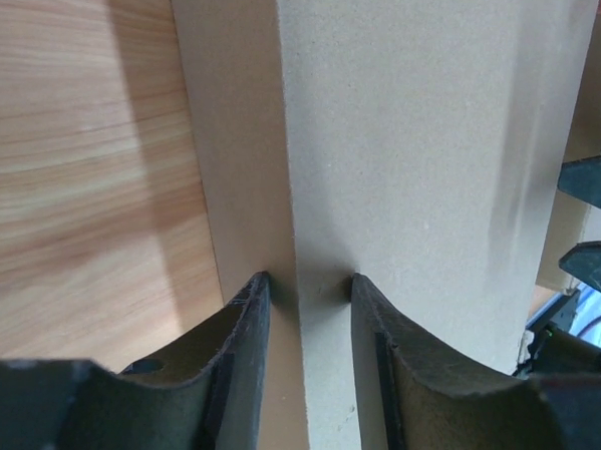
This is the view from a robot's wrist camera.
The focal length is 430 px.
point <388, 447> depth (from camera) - 71 mm
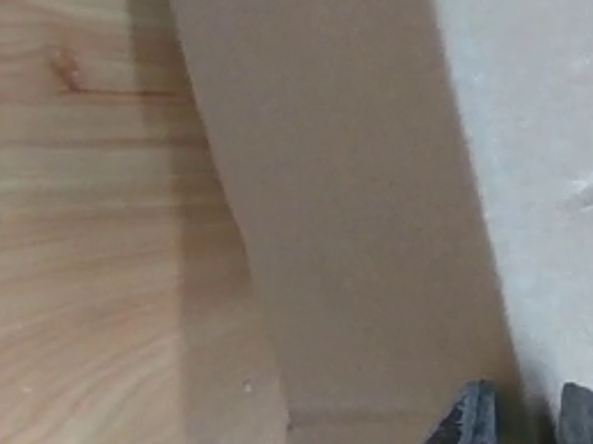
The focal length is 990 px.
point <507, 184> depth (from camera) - 153 mm
